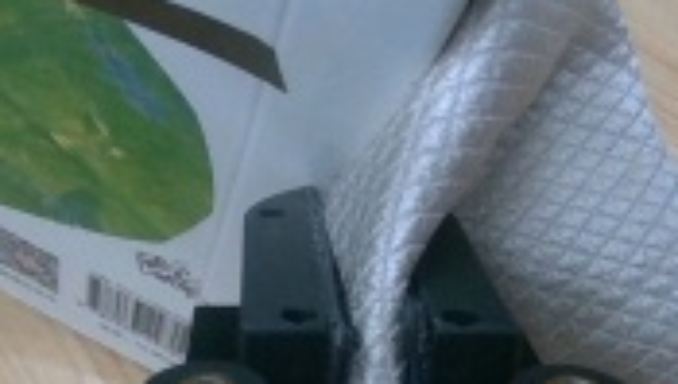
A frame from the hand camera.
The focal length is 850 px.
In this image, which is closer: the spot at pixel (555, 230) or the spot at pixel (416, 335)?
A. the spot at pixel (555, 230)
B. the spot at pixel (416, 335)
B
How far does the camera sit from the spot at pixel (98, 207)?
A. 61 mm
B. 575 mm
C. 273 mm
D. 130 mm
D
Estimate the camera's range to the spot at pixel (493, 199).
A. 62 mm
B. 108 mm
B
